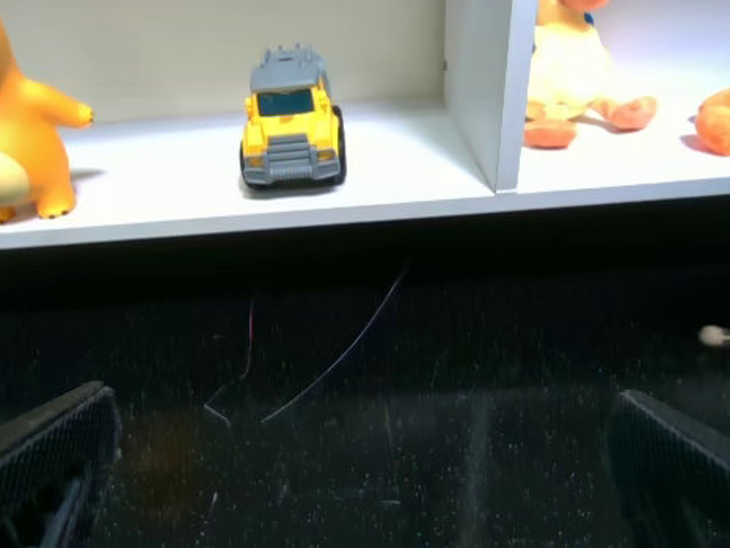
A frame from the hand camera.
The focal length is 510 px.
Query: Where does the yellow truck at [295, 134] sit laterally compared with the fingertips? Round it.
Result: Close to 4 cm left.
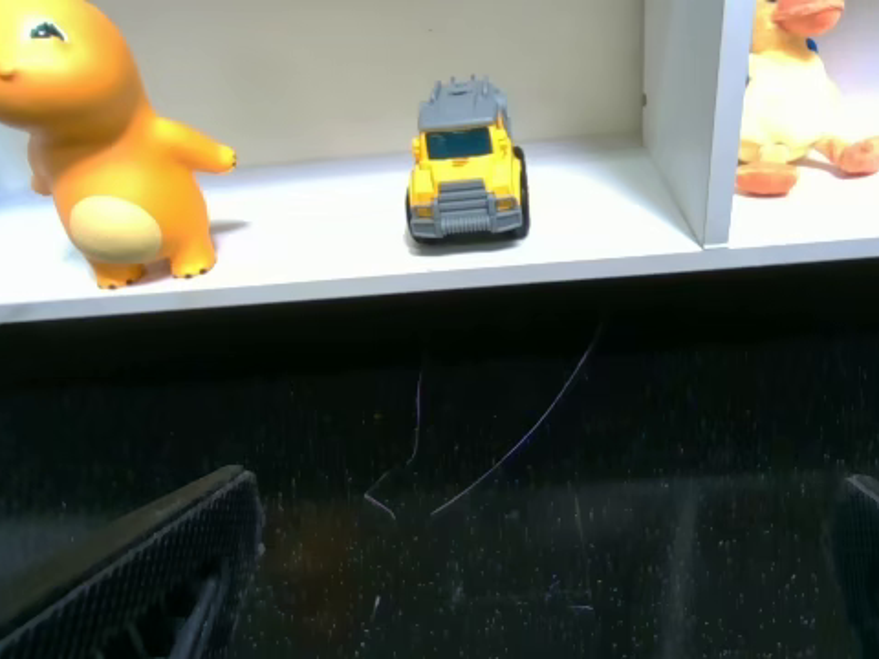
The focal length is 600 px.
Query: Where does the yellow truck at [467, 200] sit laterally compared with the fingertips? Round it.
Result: Close to 4 cm left.
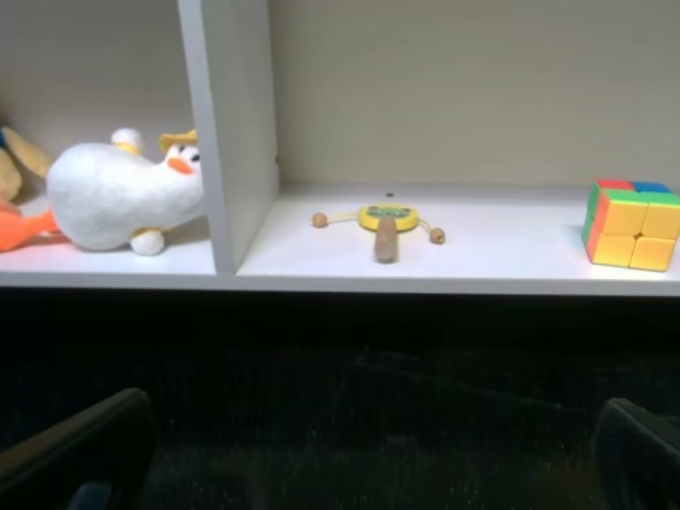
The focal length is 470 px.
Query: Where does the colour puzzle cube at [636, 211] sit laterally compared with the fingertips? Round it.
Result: Close to 17 cm right.
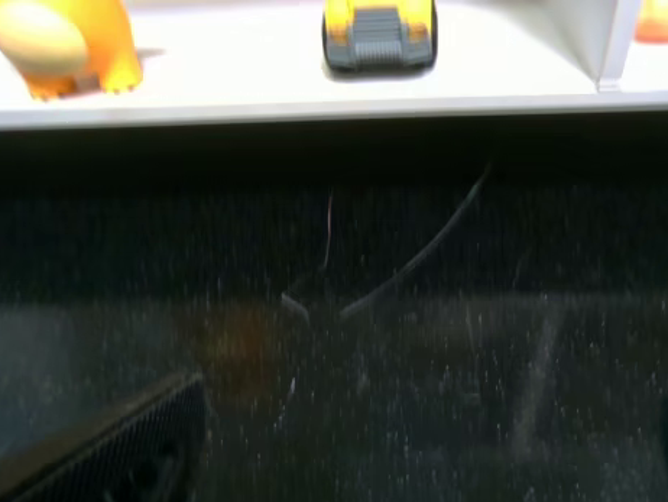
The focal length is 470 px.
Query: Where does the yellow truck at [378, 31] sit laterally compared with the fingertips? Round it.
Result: Close to 3 cm left.
